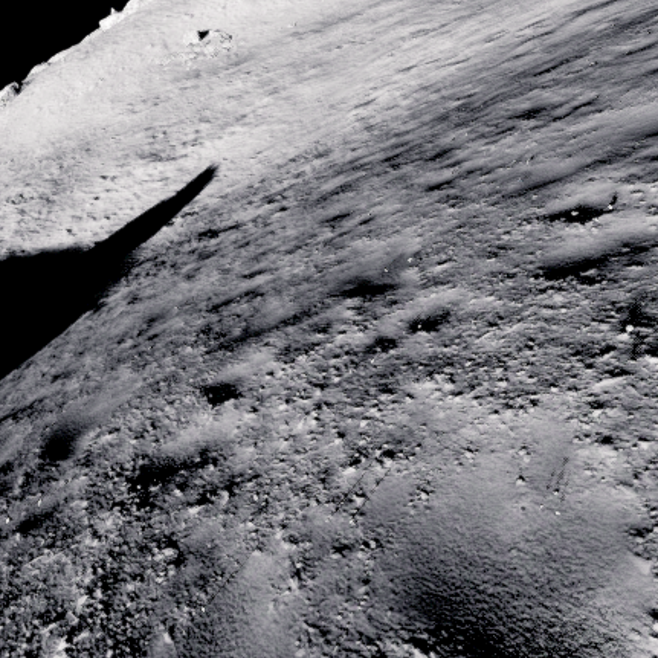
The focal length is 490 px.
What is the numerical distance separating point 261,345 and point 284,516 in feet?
8.73

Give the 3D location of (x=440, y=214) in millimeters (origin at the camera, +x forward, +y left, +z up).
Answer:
(6544, -1563, 1600)

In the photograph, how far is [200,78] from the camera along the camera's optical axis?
50.9 metres

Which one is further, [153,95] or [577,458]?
[153,95]

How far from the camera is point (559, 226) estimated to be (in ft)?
15.4

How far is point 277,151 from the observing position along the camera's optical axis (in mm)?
25475

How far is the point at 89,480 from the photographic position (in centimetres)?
526

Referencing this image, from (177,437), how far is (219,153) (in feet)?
100

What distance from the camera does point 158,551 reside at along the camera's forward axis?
3.79m

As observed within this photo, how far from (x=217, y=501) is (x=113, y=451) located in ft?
6.90

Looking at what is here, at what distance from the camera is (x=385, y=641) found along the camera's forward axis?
2.38 m

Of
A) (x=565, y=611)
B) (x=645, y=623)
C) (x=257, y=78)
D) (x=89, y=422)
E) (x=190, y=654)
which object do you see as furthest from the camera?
(x=257, y=78)

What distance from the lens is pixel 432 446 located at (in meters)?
3.22

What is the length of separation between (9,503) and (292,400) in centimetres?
342

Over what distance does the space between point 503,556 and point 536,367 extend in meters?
1.35

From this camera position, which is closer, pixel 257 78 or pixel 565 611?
pixel 565 611

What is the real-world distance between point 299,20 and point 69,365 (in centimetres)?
5533

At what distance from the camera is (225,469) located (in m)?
4.22

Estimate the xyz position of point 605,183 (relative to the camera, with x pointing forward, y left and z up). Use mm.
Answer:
(4898, -3009, 1579)

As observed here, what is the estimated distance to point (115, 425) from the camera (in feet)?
19.8

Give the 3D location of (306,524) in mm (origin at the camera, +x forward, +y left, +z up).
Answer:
(3266, 125, -1236)

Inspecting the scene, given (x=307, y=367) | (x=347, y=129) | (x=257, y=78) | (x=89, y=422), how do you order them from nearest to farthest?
(x=307, y=367) < (x=89, y=422) < (x=347, y=129) < (x=257, y=78)

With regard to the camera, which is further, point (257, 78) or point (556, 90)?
point (257, 78)
